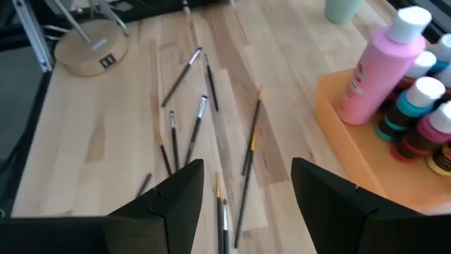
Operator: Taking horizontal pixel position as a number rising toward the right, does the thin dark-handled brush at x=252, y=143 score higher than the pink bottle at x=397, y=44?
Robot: No
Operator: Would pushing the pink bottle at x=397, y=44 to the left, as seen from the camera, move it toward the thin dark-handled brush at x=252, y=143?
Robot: Yes
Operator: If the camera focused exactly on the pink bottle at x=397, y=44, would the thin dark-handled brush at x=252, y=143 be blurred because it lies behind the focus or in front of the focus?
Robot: Behind the focus
